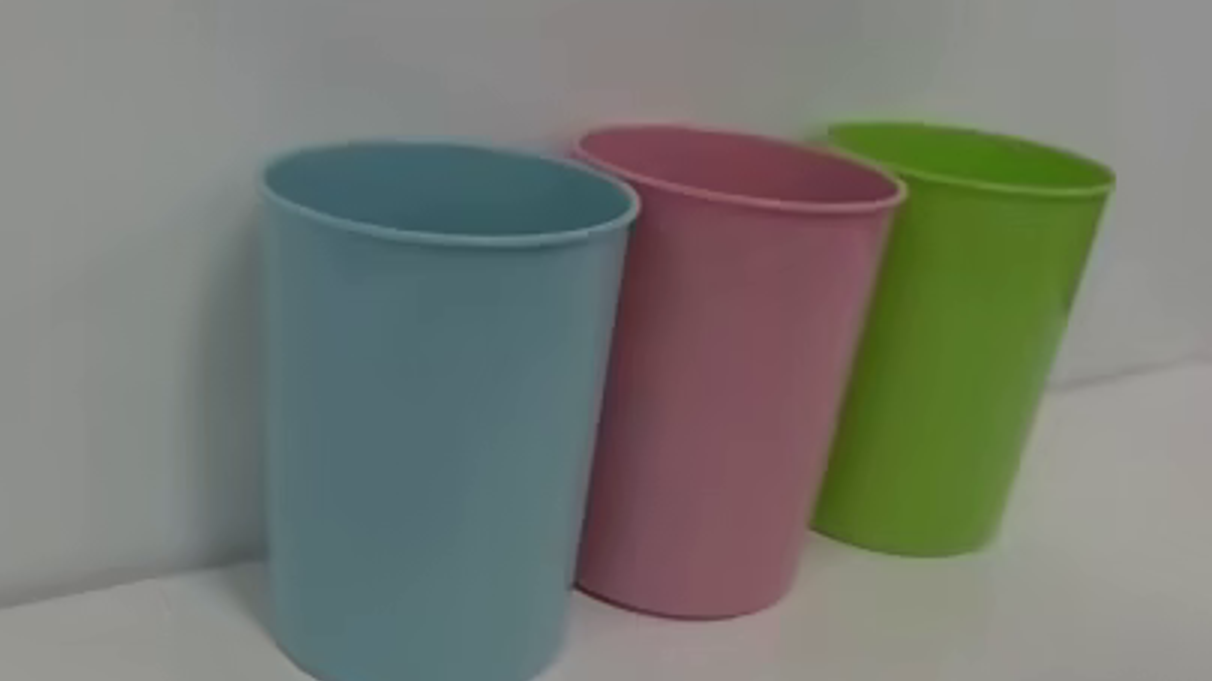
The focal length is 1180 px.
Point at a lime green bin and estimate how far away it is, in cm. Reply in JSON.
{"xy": [964, 328], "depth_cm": 62.9}
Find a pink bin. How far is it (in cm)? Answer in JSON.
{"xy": [718, 367], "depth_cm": 55.1}
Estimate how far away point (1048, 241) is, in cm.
61.0
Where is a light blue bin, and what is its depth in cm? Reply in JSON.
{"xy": [442, 415], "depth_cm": 47.2}
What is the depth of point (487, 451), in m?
0.484
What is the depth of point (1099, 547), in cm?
71.7
